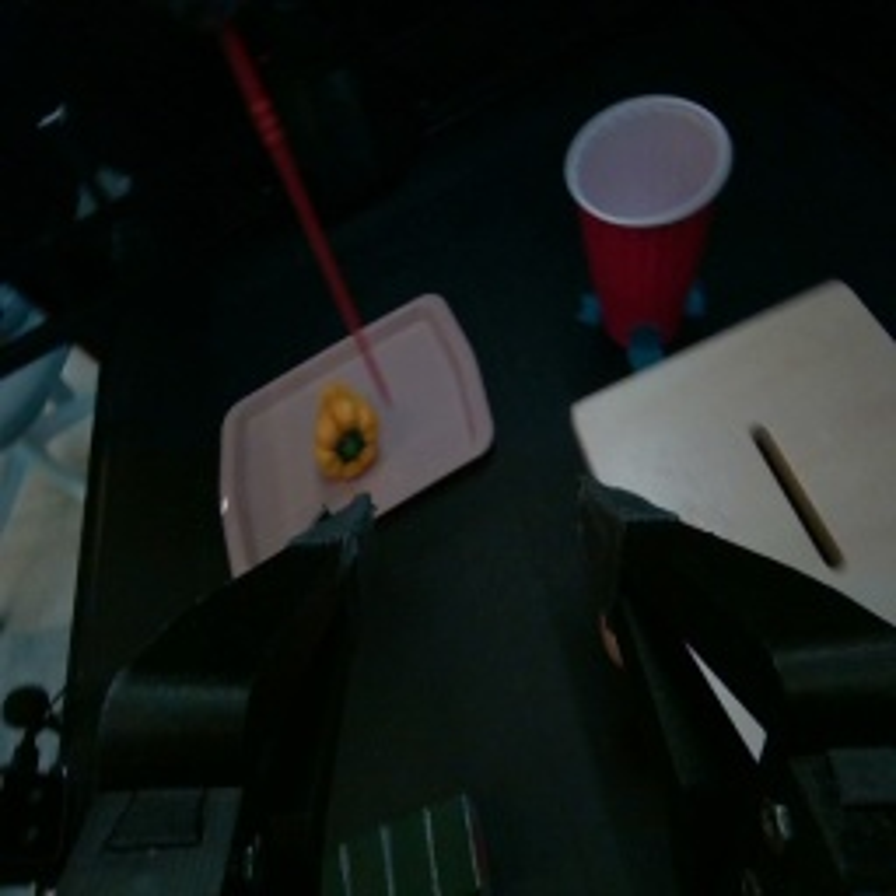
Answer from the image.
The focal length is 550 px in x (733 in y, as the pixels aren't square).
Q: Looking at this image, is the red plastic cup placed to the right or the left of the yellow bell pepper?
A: right
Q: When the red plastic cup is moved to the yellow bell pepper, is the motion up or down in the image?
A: down
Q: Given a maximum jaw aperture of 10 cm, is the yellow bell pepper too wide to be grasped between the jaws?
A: no
